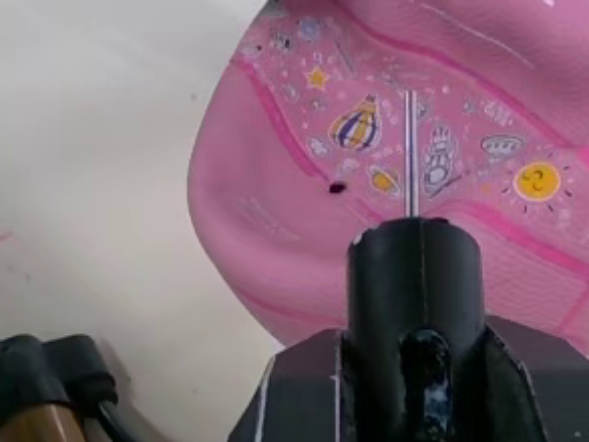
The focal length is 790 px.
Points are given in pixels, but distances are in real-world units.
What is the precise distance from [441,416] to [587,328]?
0.156 meters

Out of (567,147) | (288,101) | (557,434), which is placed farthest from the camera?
(288,101)

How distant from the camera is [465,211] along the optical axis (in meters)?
0.212

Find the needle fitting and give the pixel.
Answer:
(409, 328)

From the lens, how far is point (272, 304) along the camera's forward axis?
238 millimetres

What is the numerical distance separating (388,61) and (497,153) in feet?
0.178

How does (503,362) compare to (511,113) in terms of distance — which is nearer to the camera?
(503,362)

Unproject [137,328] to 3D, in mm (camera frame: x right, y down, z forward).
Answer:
(-63, 44, 322)

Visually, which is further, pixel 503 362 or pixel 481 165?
pixel 481 165

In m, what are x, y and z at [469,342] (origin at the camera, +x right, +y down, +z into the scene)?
(0.020, 0.014, 0.089)

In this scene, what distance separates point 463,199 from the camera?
0.216 m

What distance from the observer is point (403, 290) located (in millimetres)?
91

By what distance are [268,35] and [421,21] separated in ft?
0.197

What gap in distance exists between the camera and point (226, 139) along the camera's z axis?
28.7 cm

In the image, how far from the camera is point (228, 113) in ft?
0.956

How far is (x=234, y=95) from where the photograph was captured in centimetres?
29.3

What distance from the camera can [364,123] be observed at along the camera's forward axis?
0.925 ft

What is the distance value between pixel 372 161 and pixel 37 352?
0.135 m
